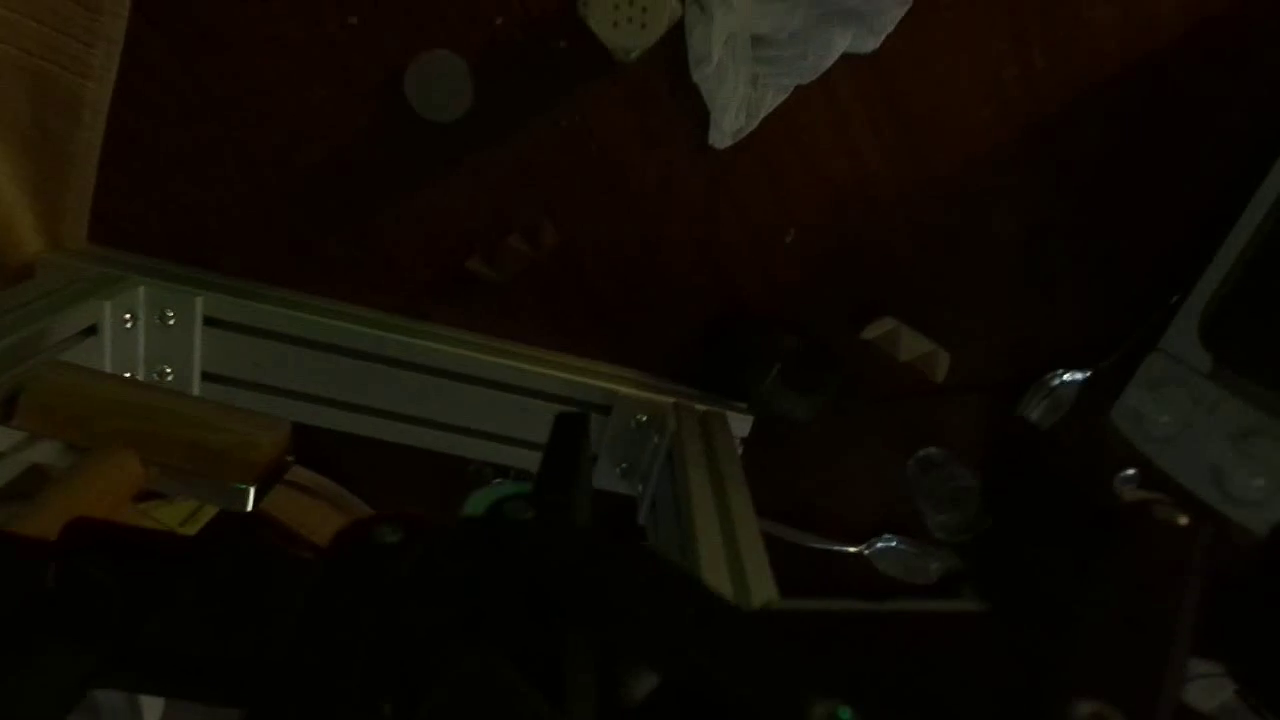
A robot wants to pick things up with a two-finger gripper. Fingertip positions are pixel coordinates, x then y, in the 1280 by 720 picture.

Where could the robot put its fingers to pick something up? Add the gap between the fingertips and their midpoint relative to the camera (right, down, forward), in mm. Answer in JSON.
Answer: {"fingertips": [[888, 369], [926, 319]], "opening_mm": 46, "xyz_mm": [194, -14, 545]}

